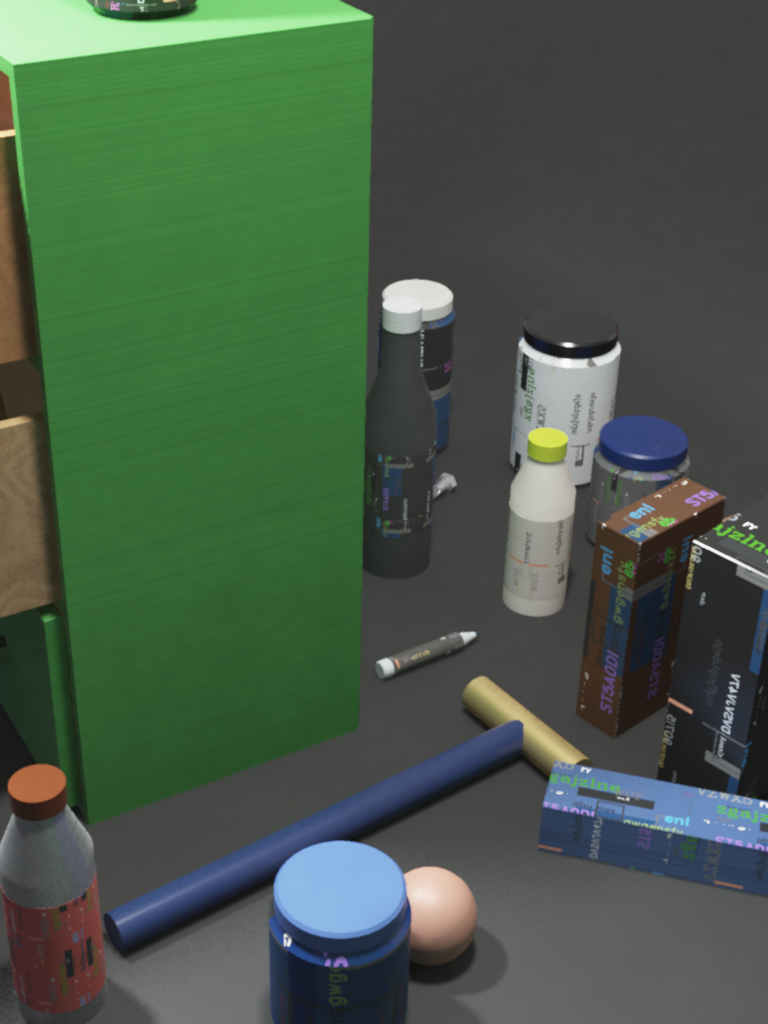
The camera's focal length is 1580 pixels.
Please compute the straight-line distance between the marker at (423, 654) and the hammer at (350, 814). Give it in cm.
Roughly 20 cm
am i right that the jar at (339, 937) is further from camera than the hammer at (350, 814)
Nope
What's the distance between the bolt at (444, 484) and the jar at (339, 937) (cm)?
Roughly 63 cm
